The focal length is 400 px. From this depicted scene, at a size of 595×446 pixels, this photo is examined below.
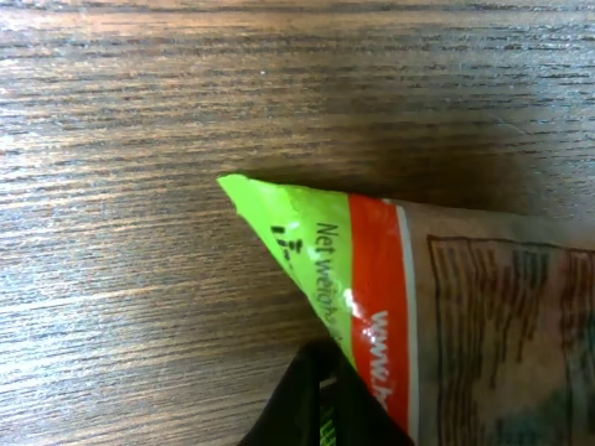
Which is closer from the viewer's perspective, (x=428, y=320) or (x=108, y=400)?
(x=428, y=320)

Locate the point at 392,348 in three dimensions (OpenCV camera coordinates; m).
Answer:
(0.017, 0.023, 0.071)

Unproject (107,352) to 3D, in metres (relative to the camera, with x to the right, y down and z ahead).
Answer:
(-0.040, 0.027, 0.088)

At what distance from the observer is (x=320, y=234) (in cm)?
7.1

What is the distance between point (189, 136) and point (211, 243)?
0.021 metres

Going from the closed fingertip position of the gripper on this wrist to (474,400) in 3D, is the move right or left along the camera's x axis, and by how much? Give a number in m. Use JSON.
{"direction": "right", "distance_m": 0.027}

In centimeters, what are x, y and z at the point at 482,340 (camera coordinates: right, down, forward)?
(3.5, 2.2, 7.3)

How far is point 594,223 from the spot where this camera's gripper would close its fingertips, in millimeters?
76

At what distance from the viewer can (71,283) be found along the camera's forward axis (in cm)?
8.1

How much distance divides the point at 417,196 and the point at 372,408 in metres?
0.043

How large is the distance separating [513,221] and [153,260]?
0.072m

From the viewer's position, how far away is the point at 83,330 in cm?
8.5

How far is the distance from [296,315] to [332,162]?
0.118 ft

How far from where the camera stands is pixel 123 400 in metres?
0.094

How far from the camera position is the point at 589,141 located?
0.086m

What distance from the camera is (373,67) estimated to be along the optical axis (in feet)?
0.239

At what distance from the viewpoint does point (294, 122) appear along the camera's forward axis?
7.5 centimetres

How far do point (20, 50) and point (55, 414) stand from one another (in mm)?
75

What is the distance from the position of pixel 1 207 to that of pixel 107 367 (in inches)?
1.53

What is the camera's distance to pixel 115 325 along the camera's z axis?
3.38 inches

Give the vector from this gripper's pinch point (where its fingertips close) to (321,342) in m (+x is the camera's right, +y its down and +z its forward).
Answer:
(-0.001, -0.005, 0.001)

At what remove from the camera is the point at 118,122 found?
71 mm
